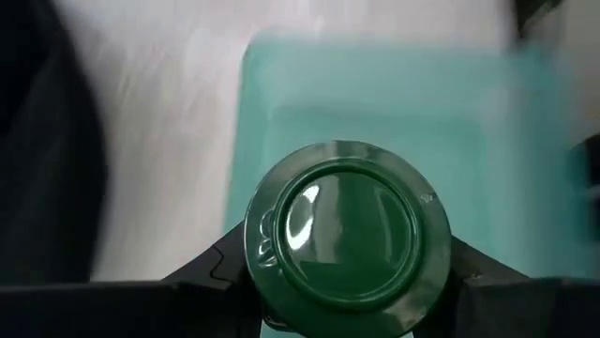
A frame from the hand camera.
Of the two, the spot at pixel <14, 184> and the smooth teal tray at <394, 103>, the farther is the smooth teal tray at <394, 103>.
The photo places the spot at pixel <85, 233> at a depth of 21.3 cm.
By my estimate, the spot at pixel <187, 105> is 25.4 cm from the camera.
The nearer to the camera, of the spot at pixel <247, 58> and the spot at pixel <408, 202>, is the spot at pixel <408, 202>.
The camera is separated from the spot at pixel <162, 130> by 24.7 cm.
